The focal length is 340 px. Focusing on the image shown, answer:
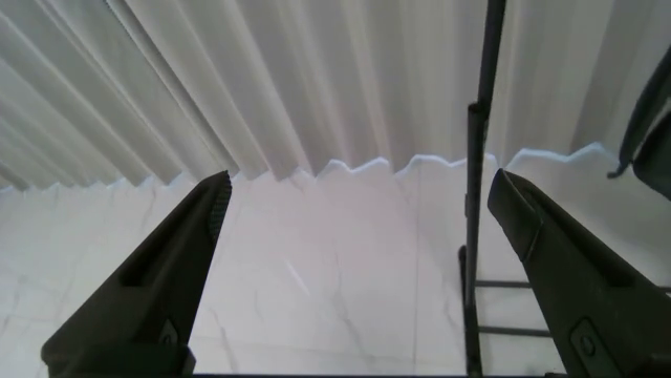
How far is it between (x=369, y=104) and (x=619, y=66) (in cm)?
77.2

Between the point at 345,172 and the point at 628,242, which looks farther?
the point at 345,172

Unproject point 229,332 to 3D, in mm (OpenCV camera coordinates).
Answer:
(-359, 486, 1170)

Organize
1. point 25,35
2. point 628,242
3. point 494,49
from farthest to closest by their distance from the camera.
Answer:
point 25,35, point 628,242, point 494,49

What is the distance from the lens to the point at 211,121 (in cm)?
139.5

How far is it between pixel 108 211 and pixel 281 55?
1.299 m

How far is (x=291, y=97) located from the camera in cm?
126.9

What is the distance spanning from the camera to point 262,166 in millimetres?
1597

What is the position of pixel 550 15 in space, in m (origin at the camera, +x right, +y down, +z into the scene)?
(0.610, -0.494, 0.936)

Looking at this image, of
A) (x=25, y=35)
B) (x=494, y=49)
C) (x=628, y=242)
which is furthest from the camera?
(x=25, y=35)

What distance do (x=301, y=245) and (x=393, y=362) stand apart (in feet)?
1.783

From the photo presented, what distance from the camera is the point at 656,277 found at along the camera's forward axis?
945 millimetres

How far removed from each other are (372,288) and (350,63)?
2.505 ft

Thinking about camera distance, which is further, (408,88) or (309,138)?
(309,138)

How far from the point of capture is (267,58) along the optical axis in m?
1.139

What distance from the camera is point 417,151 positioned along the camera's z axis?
1.449 m

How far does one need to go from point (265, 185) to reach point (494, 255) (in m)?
0.994

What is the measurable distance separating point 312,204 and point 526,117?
0.876 meters

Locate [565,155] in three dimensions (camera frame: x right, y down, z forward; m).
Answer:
(0.882, -0.136, 1.274)

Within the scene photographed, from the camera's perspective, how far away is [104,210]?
1773 millimetres

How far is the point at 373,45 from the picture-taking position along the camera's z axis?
107.7 centimetres

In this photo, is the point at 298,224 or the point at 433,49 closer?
the point at 433,49

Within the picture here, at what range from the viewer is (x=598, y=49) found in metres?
0.966
